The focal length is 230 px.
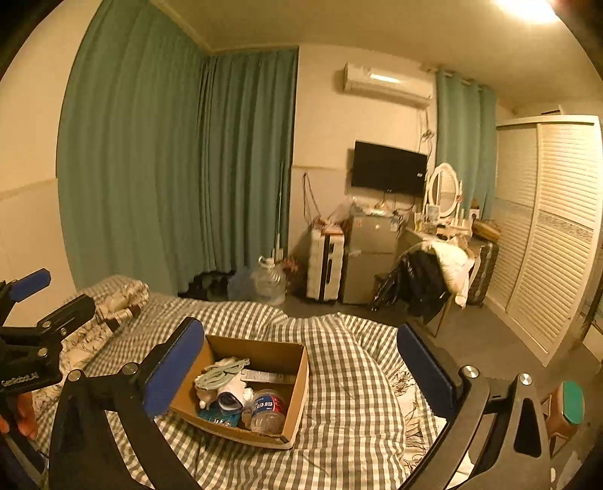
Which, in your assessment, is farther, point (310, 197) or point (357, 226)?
point (310, 197)

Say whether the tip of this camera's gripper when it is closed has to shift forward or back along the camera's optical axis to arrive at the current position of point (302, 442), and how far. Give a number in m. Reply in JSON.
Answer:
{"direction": "forward", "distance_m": 0.177}

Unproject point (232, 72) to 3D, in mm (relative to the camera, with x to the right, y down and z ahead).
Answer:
(-690, -1808, 1738)

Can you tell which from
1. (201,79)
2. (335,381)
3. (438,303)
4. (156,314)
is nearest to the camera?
(335,381)

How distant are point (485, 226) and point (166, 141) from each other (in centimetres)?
295.3

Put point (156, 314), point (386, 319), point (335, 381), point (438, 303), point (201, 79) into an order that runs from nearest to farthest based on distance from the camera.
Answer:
point (335, 381) < point (156, 314) < point (438, 303) < point (386, 319) < point (201, 79)

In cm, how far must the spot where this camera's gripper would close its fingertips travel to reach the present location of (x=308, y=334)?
39.9

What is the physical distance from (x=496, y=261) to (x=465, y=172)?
96.7 centimetres

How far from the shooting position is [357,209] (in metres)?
1.89

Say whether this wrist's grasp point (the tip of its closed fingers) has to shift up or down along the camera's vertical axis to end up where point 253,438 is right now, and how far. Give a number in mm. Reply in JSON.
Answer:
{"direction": "down", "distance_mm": 243}

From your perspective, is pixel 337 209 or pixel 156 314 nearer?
pixel 156 314

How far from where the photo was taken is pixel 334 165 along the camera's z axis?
2013 millimetres

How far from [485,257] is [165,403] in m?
2.48

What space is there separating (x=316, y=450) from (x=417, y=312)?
108.0 cm

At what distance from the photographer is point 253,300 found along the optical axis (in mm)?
1764

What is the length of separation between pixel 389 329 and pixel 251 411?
1.475 feet

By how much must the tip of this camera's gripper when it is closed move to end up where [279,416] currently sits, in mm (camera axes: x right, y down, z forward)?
(-35, 217, 166)

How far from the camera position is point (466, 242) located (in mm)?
1176

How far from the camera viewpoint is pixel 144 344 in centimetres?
45.5

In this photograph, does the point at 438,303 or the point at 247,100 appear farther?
the point at 247,100

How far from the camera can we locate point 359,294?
196.2cm

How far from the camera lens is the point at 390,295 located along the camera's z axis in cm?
123.6

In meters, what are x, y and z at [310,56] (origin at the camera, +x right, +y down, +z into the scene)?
(0.090, -1.918, 1.673)

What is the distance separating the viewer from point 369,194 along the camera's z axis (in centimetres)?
205.0

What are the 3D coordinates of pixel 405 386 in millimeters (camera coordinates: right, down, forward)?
(262, 339, 474)

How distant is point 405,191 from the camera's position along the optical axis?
6.498 ft

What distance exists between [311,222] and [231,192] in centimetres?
83.5
